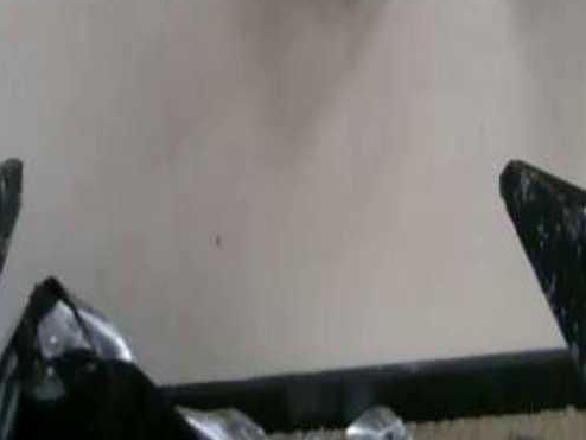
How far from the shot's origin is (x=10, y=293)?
1.598 ft

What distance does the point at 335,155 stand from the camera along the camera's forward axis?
46.9 cm

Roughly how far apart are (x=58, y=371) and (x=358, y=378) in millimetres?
293

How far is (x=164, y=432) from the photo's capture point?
398 millimetres

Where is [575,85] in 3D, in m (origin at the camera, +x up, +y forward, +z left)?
(0.077, 0.469, -0.212)

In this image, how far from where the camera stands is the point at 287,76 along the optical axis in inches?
17.19

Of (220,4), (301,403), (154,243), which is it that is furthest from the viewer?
(301,403)

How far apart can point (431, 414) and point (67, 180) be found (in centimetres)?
37.2

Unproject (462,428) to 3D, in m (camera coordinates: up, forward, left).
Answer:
(-0.144, 0.578, -0.153)

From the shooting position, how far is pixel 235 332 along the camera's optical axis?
0.529 metres

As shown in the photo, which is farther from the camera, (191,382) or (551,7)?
(191,382)

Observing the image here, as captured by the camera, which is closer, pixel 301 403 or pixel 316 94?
pixel 316 94

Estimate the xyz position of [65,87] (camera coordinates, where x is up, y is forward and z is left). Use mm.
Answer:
(75, 417, 172)

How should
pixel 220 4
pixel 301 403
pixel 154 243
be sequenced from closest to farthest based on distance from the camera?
pixel 220 4
pixel 154 243
pixel 301 403

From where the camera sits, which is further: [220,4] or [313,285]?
[313,285]

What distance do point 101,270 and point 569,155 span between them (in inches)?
15.34

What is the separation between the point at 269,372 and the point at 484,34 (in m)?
0.286

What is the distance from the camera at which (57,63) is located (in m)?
0.408

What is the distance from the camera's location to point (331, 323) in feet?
1.761

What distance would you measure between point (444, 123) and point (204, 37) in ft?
0.633

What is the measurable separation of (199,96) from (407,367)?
278 mm

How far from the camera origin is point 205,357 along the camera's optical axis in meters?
0.538

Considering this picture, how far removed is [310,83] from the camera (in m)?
0.441
